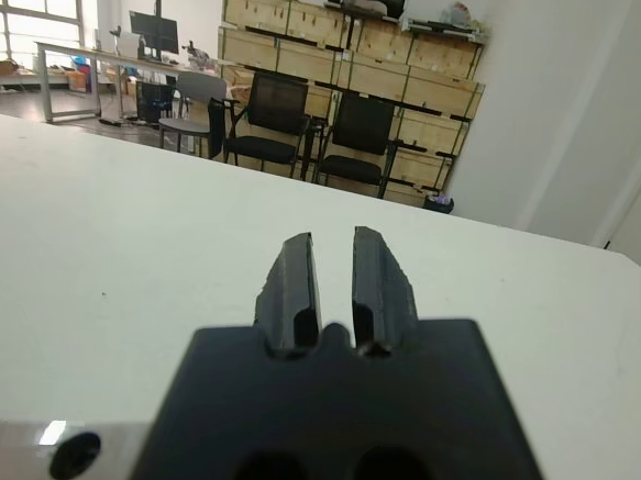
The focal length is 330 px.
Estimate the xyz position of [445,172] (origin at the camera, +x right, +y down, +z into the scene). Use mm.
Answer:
(1110, -594, 2842)

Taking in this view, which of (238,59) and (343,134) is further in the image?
(238,59)

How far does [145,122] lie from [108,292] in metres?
4.19

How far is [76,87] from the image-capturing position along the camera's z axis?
4233 mm

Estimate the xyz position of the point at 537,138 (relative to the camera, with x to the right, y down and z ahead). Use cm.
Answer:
(144.2, -67.5, 210.0)

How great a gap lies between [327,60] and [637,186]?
2.42m

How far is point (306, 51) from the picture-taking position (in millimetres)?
2930

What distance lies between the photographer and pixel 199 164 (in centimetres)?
59.7

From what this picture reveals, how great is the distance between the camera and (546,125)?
2.03 m

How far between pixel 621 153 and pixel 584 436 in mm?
2111

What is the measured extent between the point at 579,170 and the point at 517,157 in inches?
18.11

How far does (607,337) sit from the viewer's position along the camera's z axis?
1.046 feet

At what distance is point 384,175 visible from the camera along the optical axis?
2659 millimetres

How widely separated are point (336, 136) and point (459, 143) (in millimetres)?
1038

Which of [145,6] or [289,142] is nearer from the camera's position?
[289,142]

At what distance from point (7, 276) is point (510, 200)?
8.579ft

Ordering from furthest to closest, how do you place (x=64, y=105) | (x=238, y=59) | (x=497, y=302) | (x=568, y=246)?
(x=64, y=105) → (x=238, y=59) → (x=568, y=246) → (x=497, y=302)

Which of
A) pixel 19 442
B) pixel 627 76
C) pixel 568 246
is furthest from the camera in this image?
pixel 627 76

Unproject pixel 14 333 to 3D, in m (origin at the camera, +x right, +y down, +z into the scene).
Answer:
(-0.190, 0.058, 0.209)

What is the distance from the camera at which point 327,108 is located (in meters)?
3.00

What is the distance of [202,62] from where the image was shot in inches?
146.32

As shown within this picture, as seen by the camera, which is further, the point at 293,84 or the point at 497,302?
the point at 293,84

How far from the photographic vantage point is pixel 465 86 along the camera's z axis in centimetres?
258.3
